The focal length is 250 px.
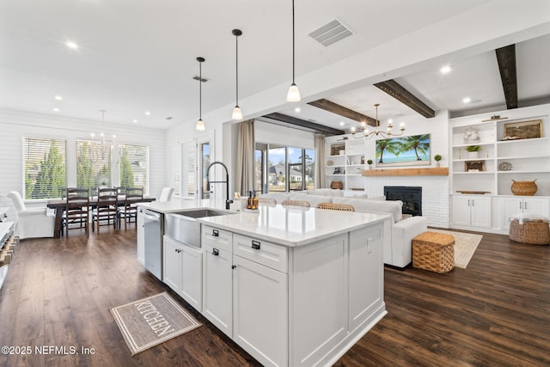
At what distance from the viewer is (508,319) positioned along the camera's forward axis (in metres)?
2.20

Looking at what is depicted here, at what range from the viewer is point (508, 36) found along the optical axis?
2.34 metres

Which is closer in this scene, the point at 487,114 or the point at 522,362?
the point at 522,362

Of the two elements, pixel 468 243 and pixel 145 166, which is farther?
pixel 145 166

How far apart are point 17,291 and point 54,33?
293 cm

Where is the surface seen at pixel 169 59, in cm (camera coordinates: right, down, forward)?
(-148, -174, 351)

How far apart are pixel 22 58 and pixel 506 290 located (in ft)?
22.0

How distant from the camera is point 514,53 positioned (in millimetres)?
3193

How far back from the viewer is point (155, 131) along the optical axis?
8289mm

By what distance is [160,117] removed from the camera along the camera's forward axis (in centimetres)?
675

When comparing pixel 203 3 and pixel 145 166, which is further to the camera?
pixel 145 166

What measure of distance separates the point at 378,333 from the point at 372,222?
0.91 metres

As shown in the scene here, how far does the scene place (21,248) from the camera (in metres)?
4.42

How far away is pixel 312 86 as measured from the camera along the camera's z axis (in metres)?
3.87

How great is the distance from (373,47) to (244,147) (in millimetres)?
3846

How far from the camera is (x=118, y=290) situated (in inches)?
110

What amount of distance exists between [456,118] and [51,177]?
10443 mm

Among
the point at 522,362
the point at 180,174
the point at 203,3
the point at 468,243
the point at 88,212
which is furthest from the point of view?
the point at 180,174

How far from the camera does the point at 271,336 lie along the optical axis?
1.54 metres

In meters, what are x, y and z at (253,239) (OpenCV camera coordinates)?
(-0.14, 0.37, 1.63)

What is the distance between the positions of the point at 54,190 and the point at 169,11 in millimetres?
6466

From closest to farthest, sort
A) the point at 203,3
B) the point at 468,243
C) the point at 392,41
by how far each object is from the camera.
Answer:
the point at 203,3 < the point at 392,41 < the point at 468,243

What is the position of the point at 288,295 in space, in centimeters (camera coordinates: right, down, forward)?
(8, 64, 144)
